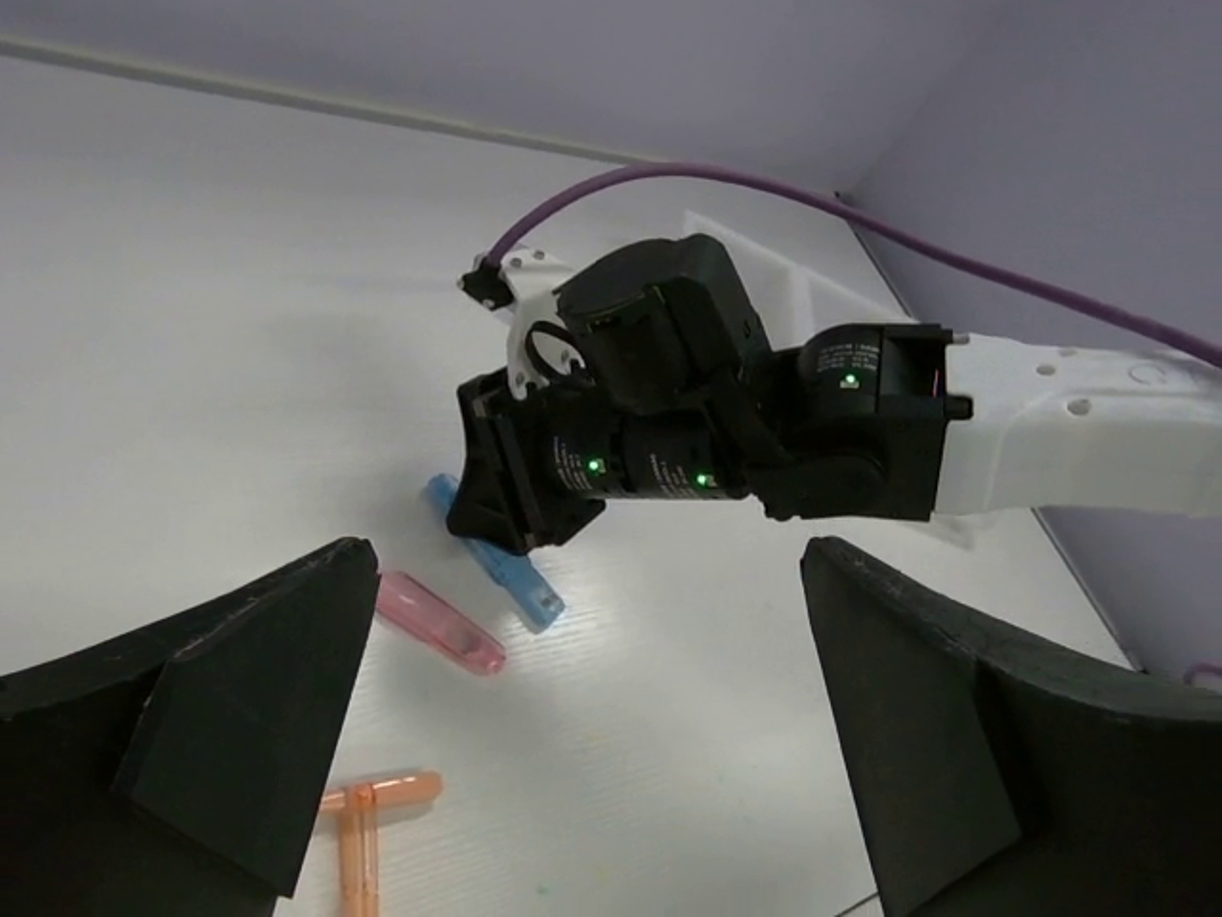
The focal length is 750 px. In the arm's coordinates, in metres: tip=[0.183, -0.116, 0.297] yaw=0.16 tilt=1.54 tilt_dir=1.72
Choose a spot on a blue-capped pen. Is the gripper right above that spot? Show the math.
Blue-capped pen: pixel (516, 574)
Spot straight below the gripper: (361, 825)
Error right in the picture ≈ 0.062 m
Error up in the picture ≈ 0.144 m
Picture right, in the arm's axes = (cos(yaw), sin(yaw)) = (cos(0.16), sin(0.16)) = (0.987, 0.159)
Picture up, in the arm's axes = (-sin(yaw), cos(yaw)) = (-0.159, 0.987)
Move = error right * picture right + error up * picture up = 0.062 * (0.987, 0.159) + 0.144 * (-0.159, 0.987) = (0.038, 0.152) m
Goal = tip + move = (0.183, -0.116) + (0.038, 0.152) = (0.221, 0.036) m
Distance to move = sqrt(0.038^2 + 0.152^2) = 0.157 m
Lined up (within 0.02 m)? 0.157 >= 0.02, so no
